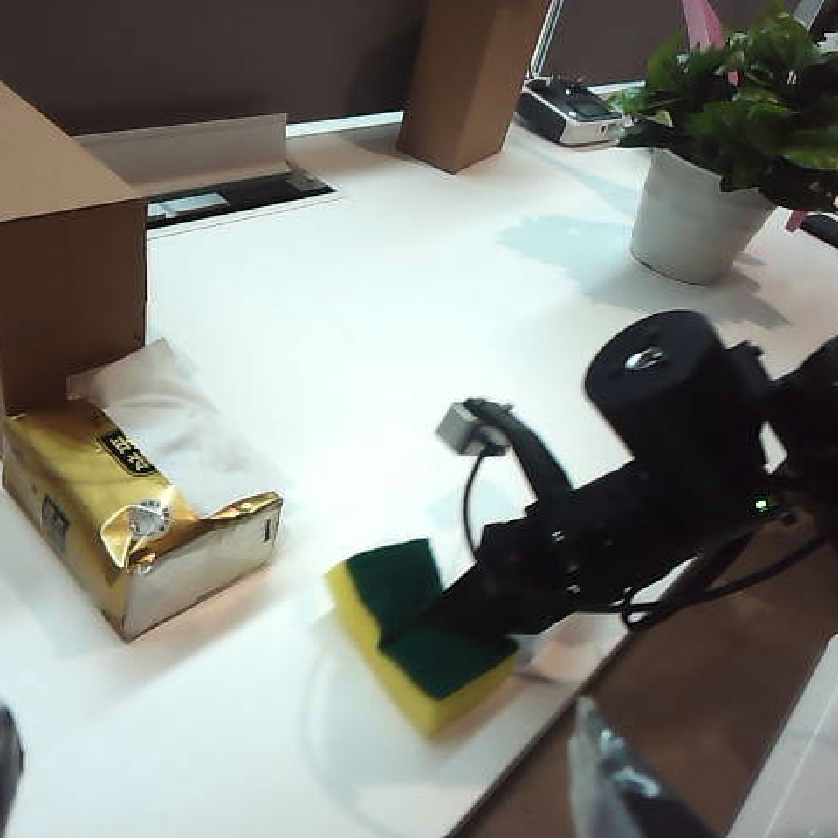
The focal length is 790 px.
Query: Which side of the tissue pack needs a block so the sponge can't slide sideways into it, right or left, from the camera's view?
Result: right
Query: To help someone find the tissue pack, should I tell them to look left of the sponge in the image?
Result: yes
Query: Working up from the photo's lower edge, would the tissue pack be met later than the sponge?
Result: yes
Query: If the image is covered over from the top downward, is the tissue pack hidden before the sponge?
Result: yes
